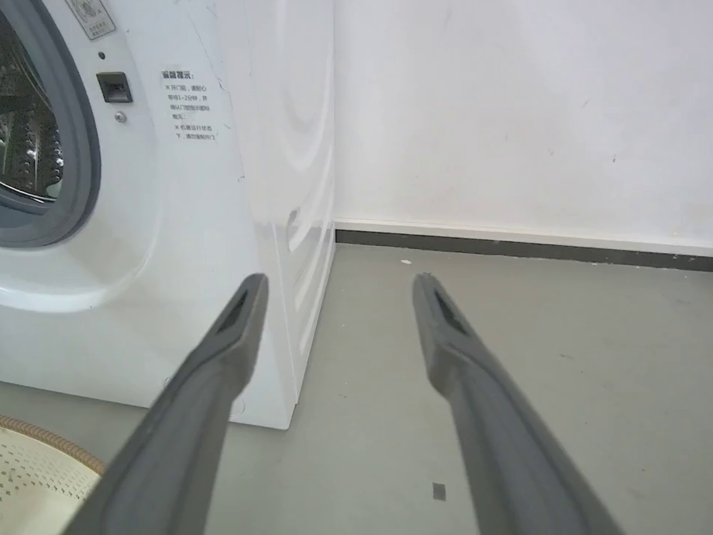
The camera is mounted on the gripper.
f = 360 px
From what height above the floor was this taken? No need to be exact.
About 22 in
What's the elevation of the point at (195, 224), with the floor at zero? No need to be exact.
About 15 in
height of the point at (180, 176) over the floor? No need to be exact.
About 17 in
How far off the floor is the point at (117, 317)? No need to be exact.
About 10 in
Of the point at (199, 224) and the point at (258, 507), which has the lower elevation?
The point at (258, 507)
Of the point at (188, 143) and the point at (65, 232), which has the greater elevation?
The point at (188, 143)
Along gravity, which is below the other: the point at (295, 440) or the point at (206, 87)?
The point at (295, 440)
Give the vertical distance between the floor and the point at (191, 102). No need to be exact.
About 19 in
